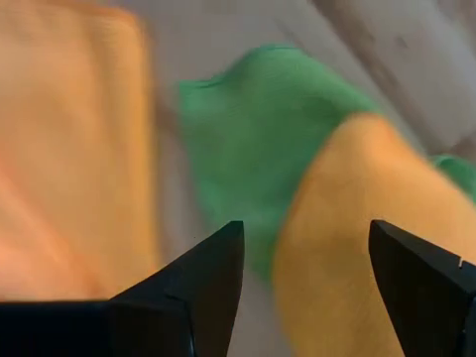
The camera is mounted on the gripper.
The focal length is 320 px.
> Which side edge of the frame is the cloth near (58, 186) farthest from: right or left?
Right.
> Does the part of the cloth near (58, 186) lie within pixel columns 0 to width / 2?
Yes.
